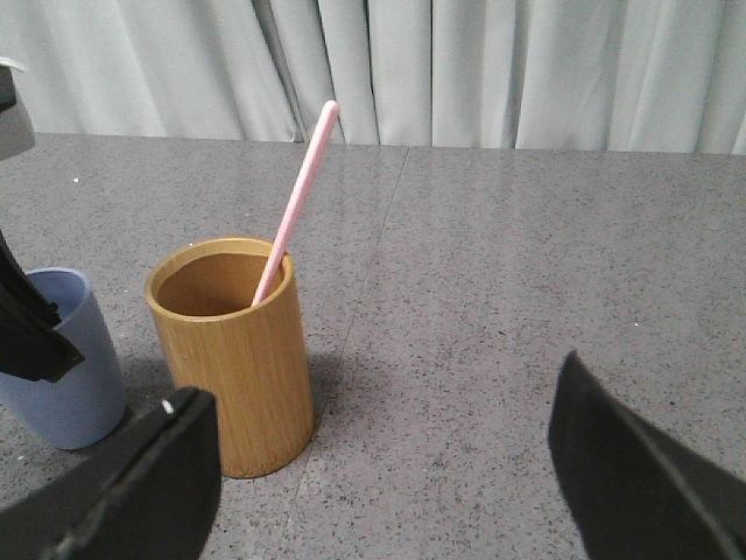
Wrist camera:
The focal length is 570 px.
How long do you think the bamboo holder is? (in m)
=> approx. 0.149 metres
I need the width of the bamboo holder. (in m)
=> approx. 0.076 metres
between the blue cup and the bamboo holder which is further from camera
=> the blue cup
